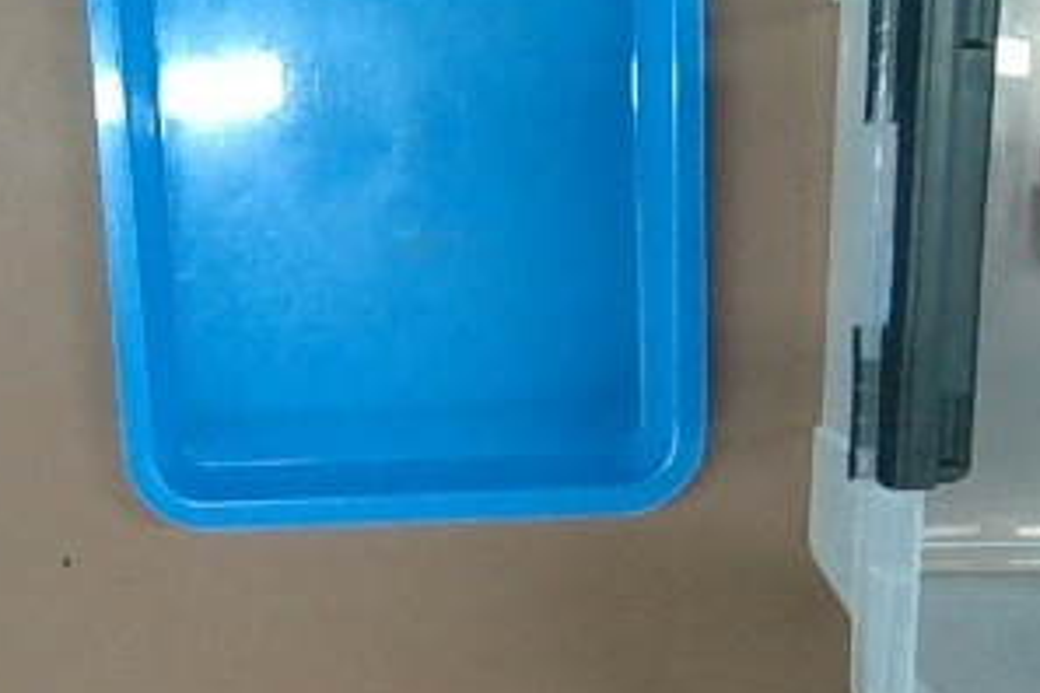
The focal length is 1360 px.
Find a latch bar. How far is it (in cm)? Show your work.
Position in the image: (929, 211)
Opposite edges: (895, 217), (986, 220)
Span in the image = √((986 - 895)² + (220 - 217)²) = 91 px
Actual span ≈ 3.1 cm
Distance = focal length · actual span / span in the image = 1360 · 3.1 / 91 = 46.3 cm
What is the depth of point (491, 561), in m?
0.65
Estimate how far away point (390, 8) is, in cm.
60.7
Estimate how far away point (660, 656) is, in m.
0.66
